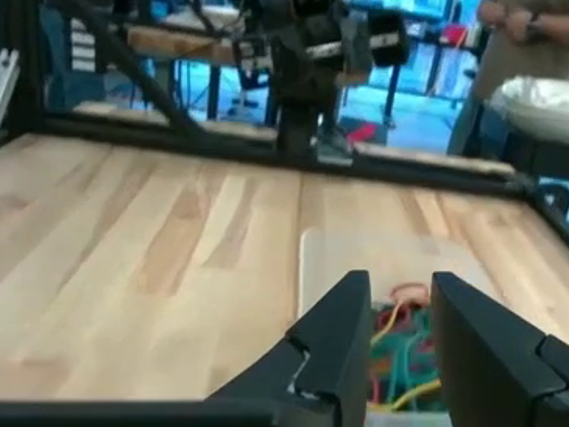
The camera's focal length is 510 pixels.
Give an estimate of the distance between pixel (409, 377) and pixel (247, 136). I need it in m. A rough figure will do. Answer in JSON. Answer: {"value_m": 0.56}
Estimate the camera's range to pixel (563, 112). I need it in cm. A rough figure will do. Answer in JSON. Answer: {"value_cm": 118}
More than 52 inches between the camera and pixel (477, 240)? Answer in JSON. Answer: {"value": false}
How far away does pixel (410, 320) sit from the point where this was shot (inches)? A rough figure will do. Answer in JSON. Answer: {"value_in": 15}
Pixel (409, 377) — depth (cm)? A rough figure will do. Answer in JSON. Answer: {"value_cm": 30}
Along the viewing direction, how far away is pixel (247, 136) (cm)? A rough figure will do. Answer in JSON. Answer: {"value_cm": 80}
